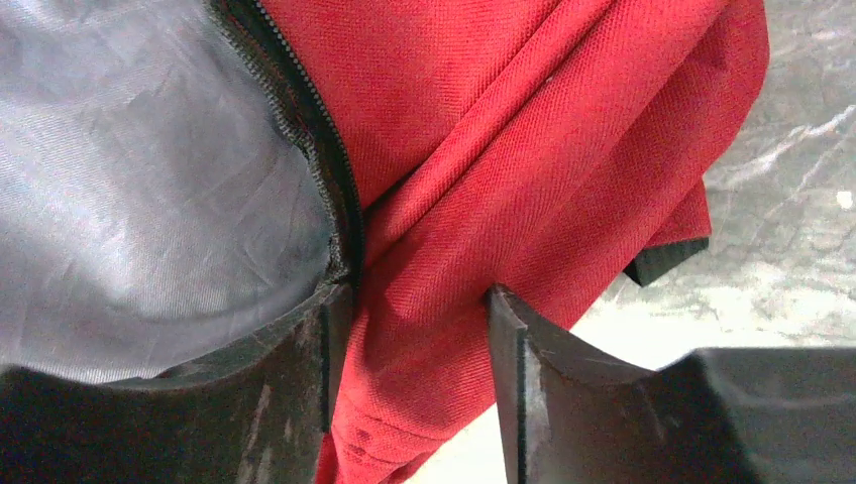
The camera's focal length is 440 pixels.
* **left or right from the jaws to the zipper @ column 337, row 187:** Left.
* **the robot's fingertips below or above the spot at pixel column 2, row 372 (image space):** Above.
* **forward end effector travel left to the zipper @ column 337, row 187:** 0.8 centimeters.
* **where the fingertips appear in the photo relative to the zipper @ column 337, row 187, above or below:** Below.
